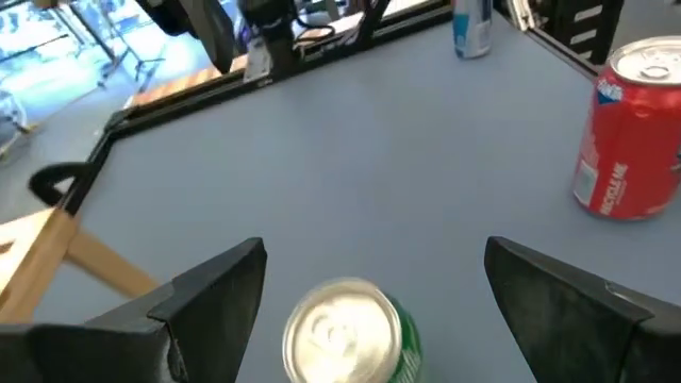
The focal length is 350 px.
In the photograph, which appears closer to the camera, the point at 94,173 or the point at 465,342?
the point at 465,342

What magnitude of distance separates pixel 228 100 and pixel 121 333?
0.69 meters

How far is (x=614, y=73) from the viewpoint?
215 millimetres

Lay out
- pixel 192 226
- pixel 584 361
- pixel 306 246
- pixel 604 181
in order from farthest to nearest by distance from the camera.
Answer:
pixel 192 226, pixel 306 246, pixel 604 181, pixel 584 361

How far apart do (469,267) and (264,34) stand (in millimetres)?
513

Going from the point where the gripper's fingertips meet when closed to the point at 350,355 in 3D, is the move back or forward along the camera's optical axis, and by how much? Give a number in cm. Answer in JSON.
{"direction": "forward", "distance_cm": 3.8}

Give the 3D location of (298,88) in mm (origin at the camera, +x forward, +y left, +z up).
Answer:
(632, 83, 195)

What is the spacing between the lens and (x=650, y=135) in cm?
21.4

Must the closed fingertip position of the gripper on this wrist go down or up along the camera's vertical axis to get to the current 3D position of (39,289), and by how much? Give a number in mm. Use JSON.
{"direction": "down", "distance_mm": 33}

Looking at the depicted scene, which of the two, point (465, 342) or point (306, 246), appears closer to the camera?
point (465, 342)

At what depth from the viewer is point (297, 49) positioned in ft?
2.07

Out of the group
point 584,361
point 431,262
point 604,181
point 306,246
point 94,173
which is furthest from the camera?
point 94,173

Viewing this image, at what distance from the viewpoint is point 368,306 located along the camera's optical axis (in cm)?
16.4

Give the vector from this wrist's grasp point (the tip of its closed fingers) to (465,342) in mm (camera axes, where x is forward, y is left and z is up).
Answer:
(145, -80, -91)

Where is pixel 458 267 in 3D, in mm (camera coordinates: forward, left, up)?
(300, -100, -64)

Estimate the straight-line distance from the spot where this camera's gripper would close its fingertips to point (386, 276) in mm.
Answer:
216

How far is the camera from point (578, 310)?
6.9 cm

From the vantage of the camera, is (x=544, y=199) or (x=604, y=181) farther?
(x=544, y=199)

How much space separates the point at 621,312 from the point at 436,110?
424mm

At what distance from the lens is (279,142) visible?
0.52 meters

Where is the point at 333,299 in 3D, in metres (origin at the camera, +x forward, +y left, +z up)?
(0.174, 0.005, -0.053)

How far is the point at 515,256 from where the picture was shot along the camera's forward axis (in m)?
0.09

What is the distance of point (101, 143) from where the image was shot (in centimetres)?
67.6

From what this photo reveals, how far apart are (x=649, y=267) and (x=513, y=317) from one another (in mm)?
242

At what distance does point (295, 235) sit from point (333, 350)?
0.24 m

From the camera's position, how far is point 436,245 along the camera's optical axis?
322mm

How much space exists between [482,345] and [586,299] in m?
0.21
